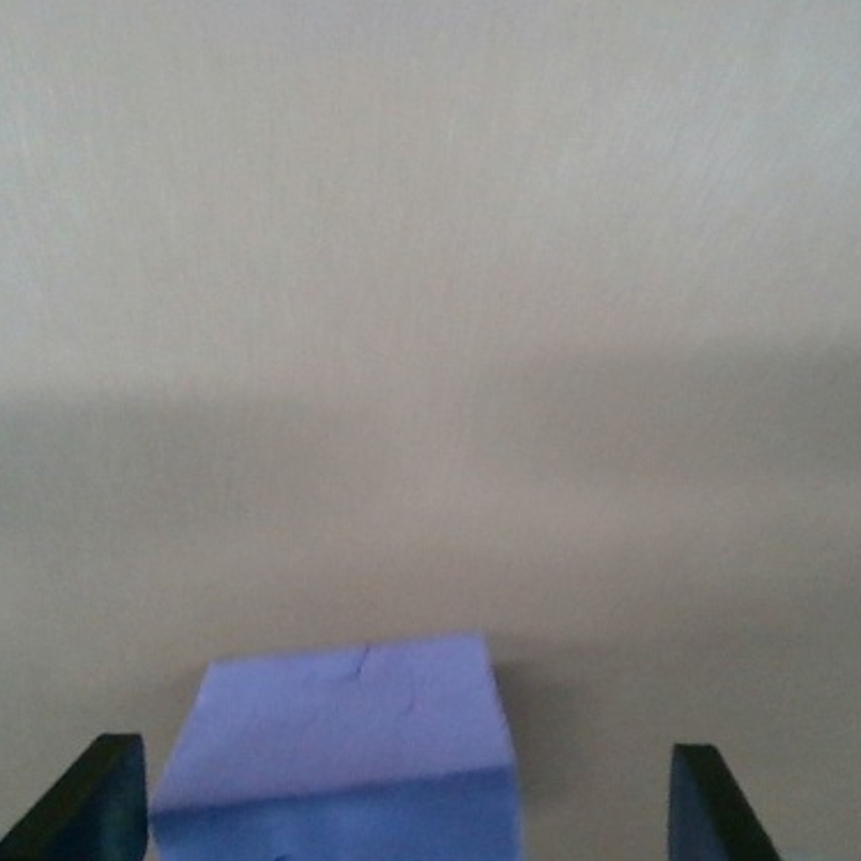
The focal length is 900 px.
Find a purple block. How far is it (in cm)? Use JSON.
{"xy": [337, 797], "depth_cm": 14.4}
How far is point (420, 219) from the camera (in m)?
0.189
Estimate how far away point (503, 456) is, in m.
0.199
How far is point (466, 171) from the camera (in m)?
0.188
